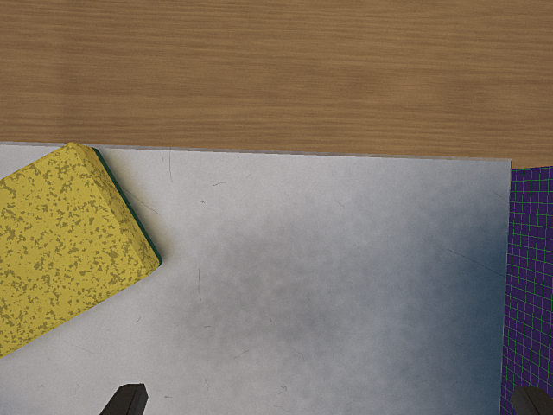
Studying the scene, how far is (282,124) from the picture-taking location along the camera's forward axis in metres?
0.796

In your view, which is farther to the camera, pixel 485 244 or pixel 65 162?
pixel 485 244

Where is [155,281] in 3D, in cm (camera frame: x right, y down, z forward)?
(-6.1, 3.7, 19.6)

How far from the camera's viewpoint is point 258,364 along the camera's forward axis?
0.201 metres

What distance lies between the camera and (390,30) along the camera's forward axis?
0.806 m

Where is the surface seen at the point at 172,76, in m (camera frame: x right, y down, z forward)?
(-0.207, -0.261, 0.776)

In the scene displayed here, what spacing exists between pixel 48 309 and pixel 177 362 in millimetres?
66

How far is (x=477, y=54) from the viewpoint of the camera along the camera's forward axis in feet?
2.699

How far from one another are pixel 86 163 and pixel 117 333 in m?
0.086

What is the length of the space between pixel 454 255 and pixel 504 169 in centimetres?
5.3

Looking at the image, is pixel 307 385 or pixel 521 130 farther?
pixel 521 130

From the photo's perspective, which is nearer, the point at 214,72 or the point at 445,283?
the point at 445,283

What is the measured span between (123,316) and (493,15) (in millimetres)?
944

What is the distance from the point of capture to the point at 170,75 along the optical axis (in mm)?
775

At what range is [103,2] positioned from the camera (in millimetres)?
760

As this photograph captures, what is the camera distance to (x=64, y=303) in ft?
0.552

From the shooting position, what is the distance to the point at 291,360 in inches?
7.98
